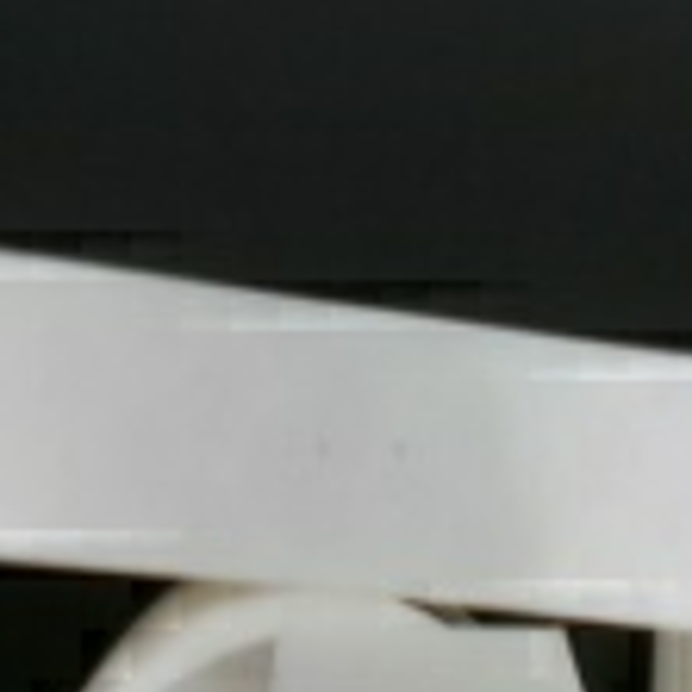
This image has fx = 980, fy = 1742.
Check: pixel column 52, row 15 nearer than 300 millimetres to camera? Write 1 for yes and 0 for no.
1
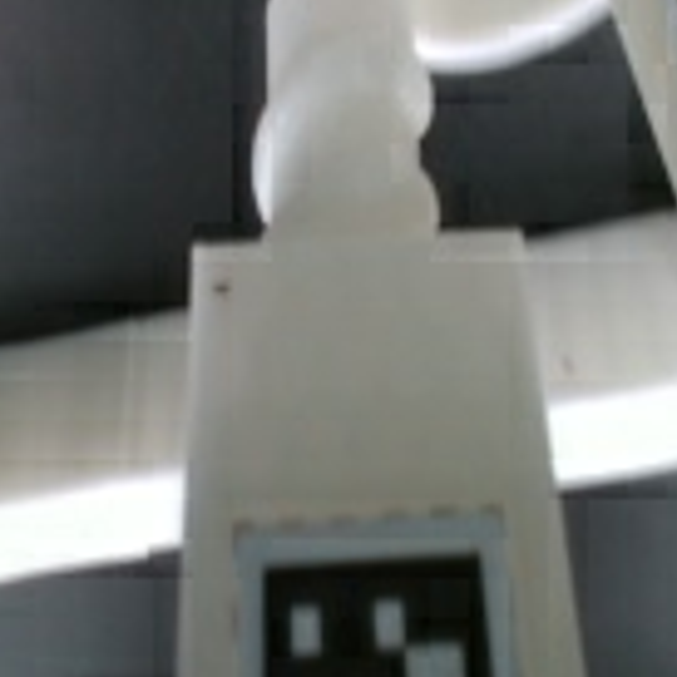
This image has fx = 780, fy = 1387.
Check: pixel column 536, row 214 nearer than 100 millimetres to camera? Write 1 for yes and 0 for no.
0
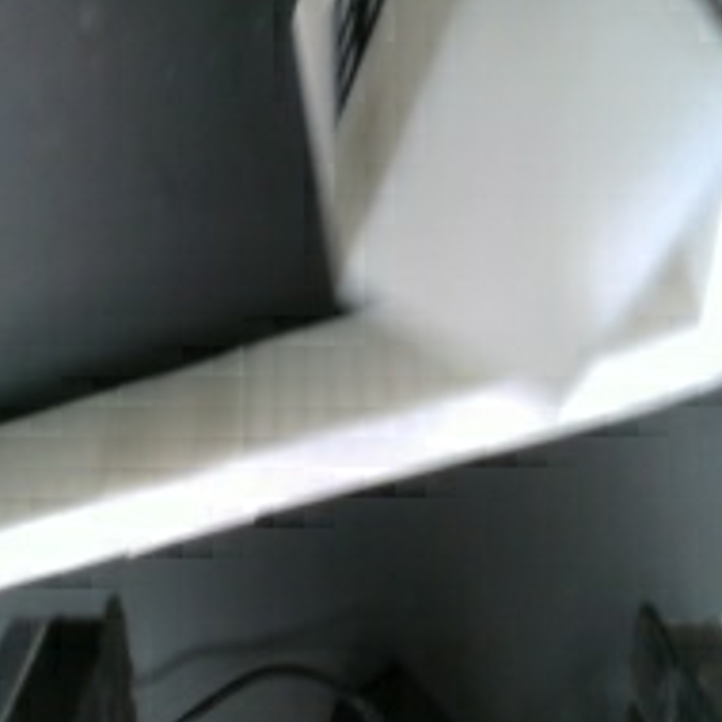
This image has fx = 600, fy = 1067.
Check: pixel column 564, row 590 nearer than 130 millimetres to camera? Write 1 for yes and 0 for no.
0
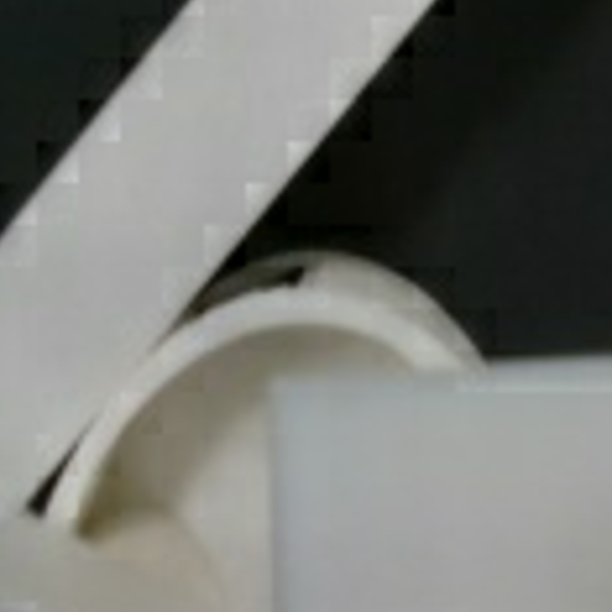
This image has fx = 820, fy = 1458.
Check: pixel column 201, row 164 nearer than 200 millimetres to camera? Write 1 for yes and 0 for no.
1
